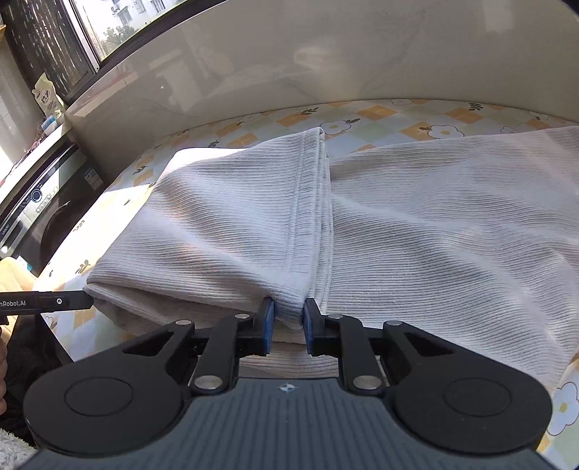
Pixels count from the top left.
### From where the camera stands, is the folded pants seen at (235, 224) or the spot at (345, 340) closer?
The spot at (345, 340).

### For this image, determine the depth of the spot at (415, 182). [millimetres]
240 mm.

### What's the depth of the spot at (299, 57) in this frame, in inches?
16.5 in.

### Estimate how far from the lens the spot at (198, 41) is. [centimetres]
43.2 cm.

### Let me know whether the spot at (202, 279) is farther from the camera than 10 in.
No.

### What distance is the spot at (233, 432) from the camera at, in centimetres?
4.1 cm.

